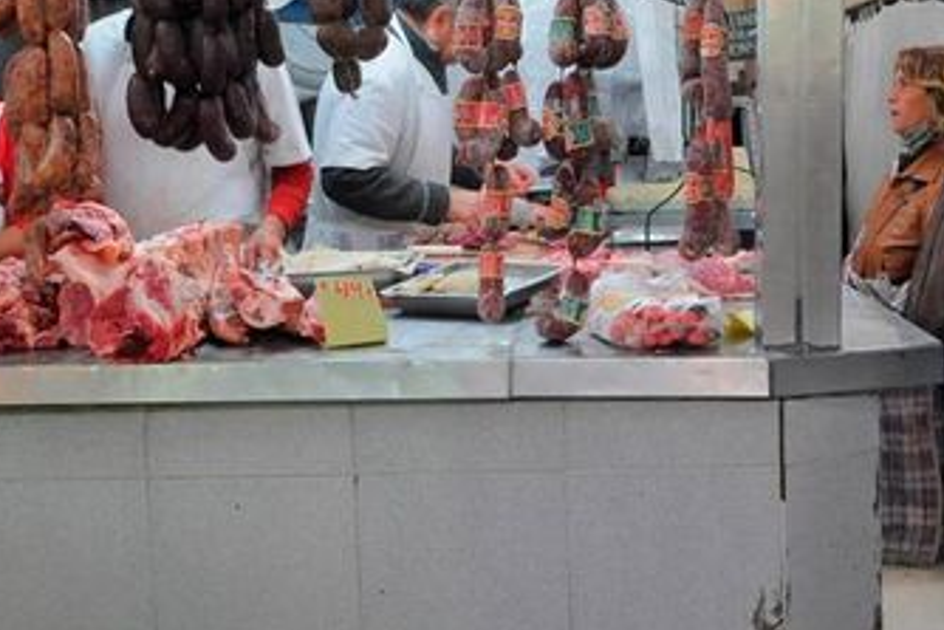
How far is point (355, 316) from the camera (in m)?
2.850
